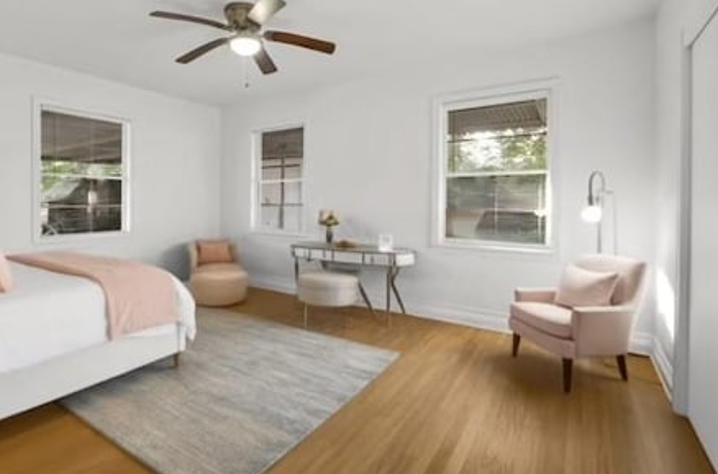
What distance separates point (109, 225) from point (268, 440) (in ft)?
12.2

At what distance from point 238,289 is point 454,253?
94.5 inches

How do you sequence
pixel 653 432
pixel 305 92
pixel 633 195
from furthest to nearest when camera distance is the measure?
pixel 305 92 > pixel 633 195 > pixel 653 432

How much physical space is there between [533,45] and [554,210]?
149cm

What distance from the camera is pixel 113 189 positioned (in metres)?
4.48

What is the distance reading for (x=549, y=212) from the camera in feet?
12.2

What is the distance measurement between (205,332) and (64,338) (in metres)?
1.50

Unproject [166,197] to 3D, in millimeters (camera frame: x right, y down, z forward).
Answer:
(-2598, -538, 4964)

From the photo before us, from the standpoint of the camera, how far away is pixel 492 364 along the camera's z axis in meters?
3.17

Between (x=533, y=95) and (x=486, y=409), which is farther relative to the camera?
(x=533, y=95)

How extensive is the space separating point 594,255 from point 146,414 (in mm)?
3314

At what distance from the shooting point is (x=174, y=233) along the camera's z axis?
5.13m

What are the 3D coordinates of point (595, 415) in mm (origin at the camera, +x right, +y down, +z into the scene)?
(1315, 991, 2528)

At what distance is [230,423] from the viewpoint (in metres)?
2.19

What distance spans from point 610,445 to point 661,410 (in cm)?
60

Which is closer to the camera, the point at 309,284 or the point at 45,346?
the point at 45,346

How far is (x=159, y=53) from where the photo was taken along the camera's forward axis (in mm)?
3431

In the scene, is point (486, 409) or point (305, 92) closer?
point (486, 409)

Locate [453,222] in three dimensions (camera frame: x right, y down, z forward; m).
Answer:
(0.94, -0.18, 4.23)

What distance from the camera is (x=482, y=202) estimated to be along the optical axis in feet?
13.4

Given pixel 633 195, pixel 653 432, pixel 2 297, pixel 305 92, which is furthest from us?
pixel 305 92

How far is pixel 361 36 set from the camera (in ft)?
10.8

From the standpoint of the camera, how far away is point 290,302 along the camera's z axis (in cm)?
471
